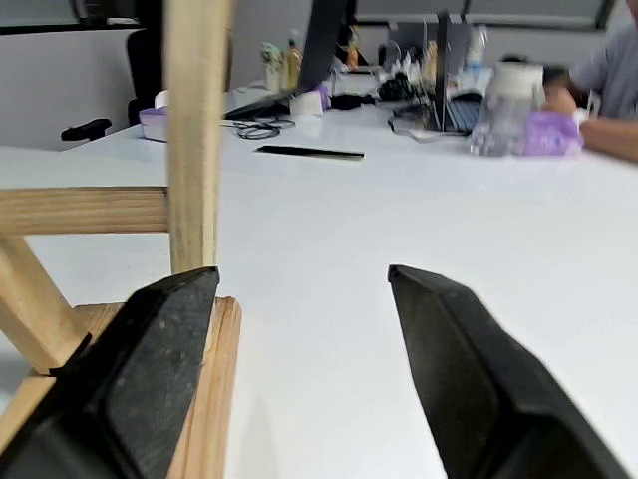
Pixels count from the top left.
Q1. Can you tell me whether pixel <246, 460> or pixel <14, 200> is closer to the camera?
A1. pixel <14, 200>

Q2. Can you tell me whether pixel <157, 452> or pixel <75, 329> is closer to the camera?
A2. pixel <157, 452>

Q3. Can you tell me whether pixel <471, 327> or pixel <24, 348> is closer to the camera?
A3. pixel <471, 327>

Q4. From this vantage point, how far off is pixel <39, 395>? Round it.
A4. about 17 cm

